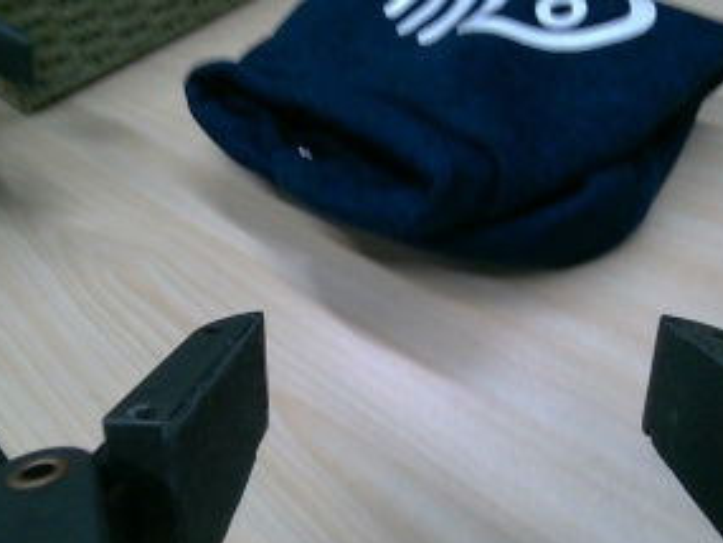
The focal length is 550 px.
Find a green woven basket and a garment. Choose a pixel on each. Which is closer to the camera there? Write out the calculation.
Green woven basket: at (82, 39), depth ~ 34.7 cm
Garment: at (475, 115), depth ~ 17.7 cm
Depths: 17.7 < 34.7
Closer to the camera: garment
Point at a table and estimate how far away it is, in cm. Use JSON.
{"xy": [437, 419], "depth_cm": 15.9}
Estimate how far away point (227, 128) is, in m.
0.225
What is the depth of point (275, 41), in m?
0.271
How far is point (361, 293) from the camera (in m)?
0.198
